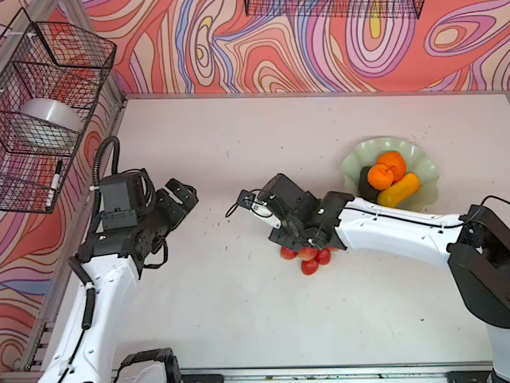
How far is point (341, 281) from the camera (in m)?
0.896
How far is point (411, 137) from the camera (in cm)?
114.0
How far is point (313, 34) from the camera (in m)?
1.138
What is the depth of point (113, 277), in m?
0.524
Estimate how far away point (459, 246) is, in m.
0.497
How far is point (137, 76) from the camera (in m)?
1.224
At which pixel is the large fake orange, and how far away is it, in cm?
(395, 160), 102.5 cm
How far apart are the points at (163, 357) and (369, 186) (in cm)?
53.6
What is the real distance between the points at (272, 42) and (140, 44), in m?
0.358
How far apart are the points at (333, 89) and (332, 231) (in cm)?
71.2
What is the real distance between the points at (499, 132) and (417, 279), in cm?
51.4
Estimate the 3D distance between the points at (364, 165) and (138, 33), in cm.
68.7
